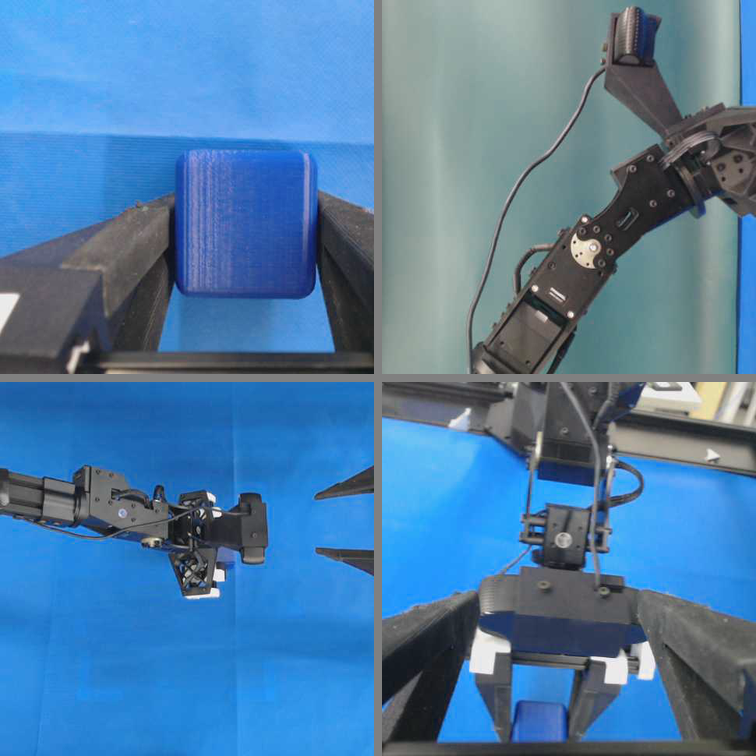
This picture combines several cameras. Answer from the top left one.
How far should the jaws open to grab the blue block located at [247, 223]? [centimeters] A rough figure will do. I'd say 4cm.
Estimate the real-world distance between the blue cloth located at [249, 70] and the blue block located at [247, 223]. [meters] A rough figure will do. Roughly 0.06m.
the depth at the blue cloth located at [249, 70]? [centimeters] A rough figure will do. 17cm from the camera.
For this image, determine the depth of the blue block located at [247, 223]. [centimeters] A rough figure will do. It's 13cm away.
